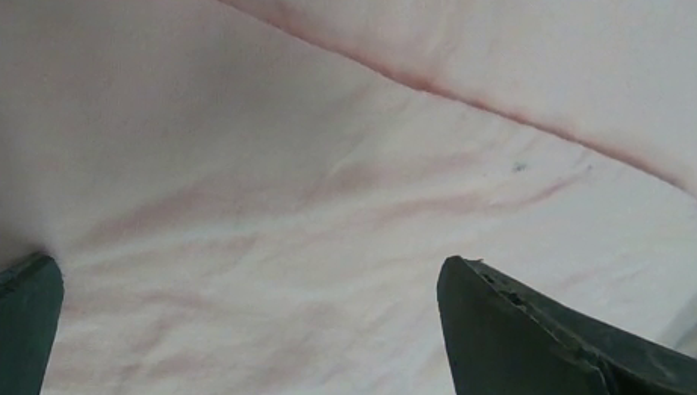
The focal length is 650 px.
What distance is the spot at (301, 65) from the camera at? (in cm) 14.8
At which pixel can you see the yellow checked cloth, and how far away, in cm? not in frame
Give me the depth of the cloth at (262, 123). (in cm) 15.1
How far does the camera sit from the spot at (486, 259)? (in cm) 24.6
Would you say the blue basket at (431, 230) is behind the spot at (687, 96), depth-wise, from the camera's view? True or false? not in frame
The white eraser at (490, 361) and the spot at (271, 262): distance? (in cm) no white eraser in this image
